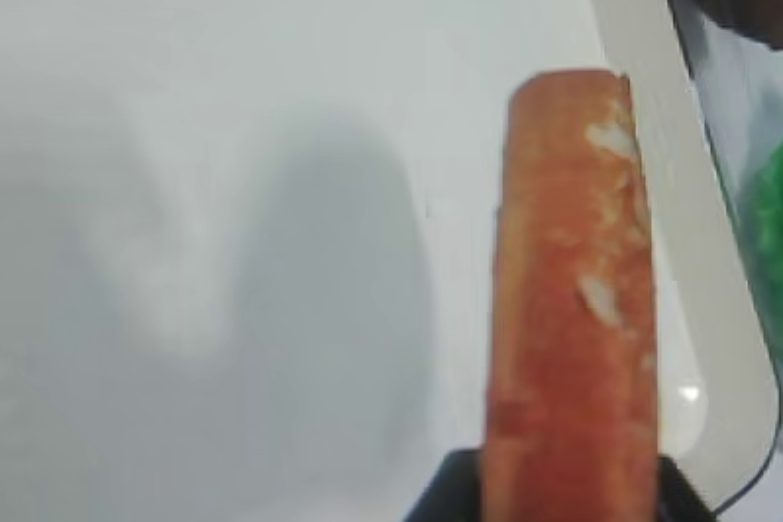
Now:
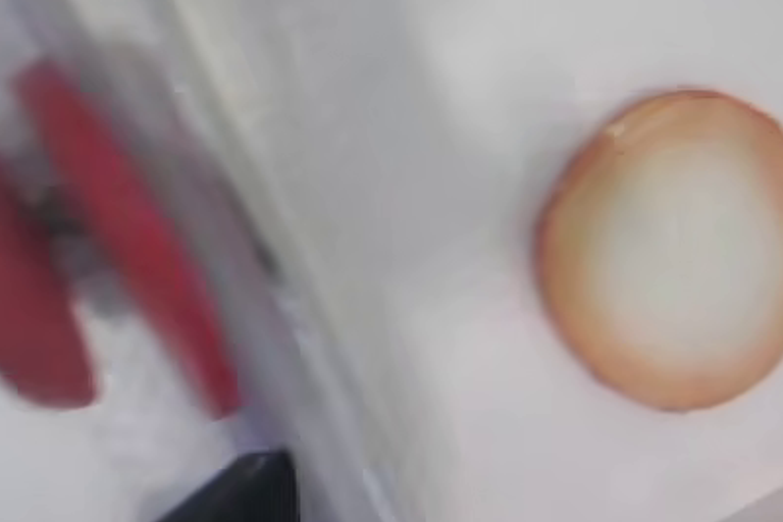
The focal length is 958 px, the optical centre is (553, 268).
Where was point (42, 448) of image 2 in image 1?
out of view
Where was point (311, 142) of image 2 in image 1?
out of view
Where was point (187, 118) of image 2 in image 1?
out of view
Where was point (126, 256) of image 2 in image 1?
out of view
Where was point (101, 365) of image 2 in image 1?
out of view
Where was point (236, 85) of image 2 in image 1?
out of view
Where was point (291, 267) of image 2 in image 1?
out of view
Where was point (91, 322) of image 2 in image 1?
out of view
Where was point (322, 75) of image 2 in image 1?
out of view
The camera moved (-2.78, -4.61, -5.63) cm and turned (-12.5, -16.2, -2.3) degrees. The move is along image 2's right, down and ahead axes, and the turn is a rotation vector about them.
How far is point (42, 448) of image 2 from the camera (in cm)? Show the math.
Match in image 1: out of view, so can't triangulate
Depth ~ 25.0 cm
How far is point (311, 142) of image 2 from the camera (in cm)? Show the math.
Match in image 1: out of view, so can't triangulate
Depth ~ 26.1 cm
